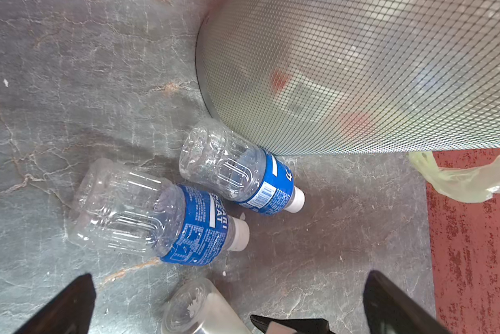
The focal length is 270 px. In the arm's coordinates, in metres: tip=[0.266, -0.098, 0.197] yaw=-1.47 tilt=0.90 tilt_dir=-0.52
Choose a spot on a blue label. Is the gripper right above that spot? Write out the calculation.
Blue label: pixel (195, 249)
Going straight down, the gripper lands at: (117, 242)
Offset right in the picture ~ 0.064 m
Offset up in the picture ~ -0.011 m
Picture right, in the arm's axes = (cos(yaw), sin(yaw)) = (cos(-1.47), sin(-1.47)) = (0.101, -0.995)
Picture up, in the arm's axes = (-sin(yaw), cos(yaw)) = (0.995, 0.101)
Move = offset right * picture right + offset up * picture up = 0.064 * (0.101, -0.995) + (-0.011) * (0.995, 0.101) = (-0.004, -0.065) m
New position = tip + move = (0.266, -0.098) + (-0.004, -0.065) = (0.262, -0.163) m
Distance to move = sqrt((-0.004)**2 + (-0.065)**2) = 0.065 m
Lined up (within 0.02 m)? 0.065 >= 0.02, so no
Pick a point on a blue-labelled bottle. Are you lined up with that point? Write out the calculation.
Blue-labelled bottle: pixel (225, 163)
Going straight down, the gripper lands at: (117, 242)
Offset right in the picture ~ 0.093 m
Offset up in the picture ~ 0.060 m
Picture right, in the arm's axes = (cos(yaw), sin(yaw)) = (cos(-1.47), sin(-1.47)) = (0.101, -0.995)
Picture up, in the arm's axes = (-sin(yaw), cos(yaw)) = (0.995, 0.101)
Move = offset right * picture right + offset up * picture up = 0.093 * (0.101, -0.995) + 0.060 * (0.995, 0.101) = (0.069, -0.086) m
New position = tip + move = (0.266, -0.098) + (0.069, -0.086) = (0.335, -0.184) m
Distance to move = sqrt(0.069**2 + (-0.086)**2) = 0.110 m
Lined up (within 0.02 m)? 0.110 >= 0.02, so no
